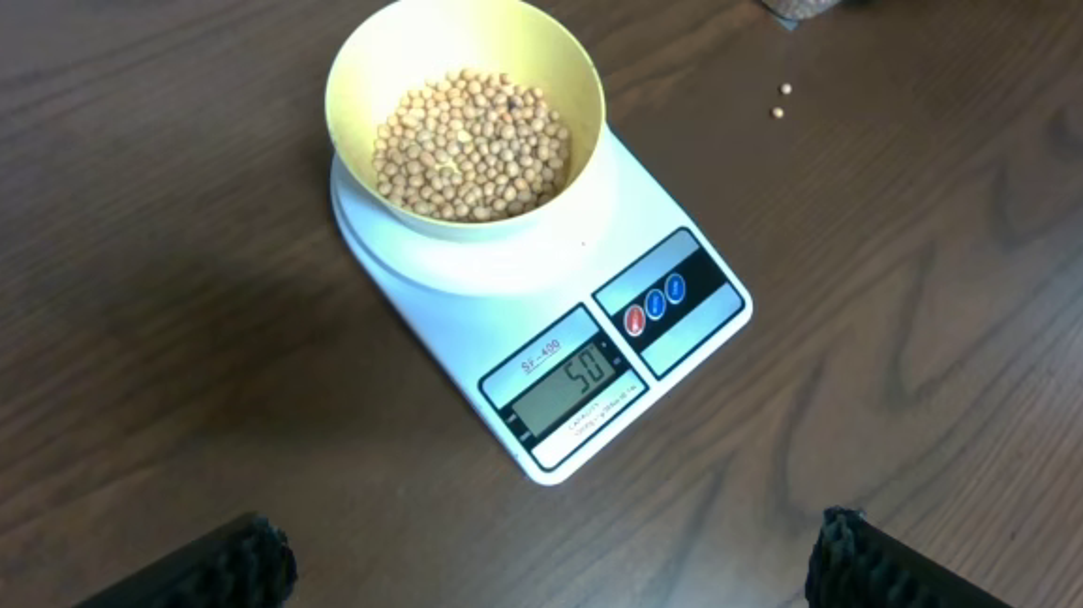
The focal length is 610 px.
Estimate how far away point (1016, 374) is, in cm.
34.8
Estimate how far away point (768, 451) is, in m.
0.316
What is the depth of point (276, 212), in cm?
32.3
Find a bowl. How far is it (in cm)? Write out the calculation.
Location: (425, 38)
Endpoints: (327, 121), (603, 121)
Apparent size = 603 - 327 = 276 px
Actual size ≈ 11.7 cm
Distance from the camera = focal length · actual size / apparent size = 610 · 11.7 / 276 = 25.9 cm
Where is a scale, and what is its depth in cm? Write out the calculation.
Location: (565, 316)
Endpoints: (422, 341), (642, 167)
Apparent size = √((642 - 422)² + (341 - 167)²) = 280 px
Actual size ≈ 15.0 cm
Distance from the camera = focal length · actual size / apparent size = 610 · 15.0 / 280 = 32.7 cm
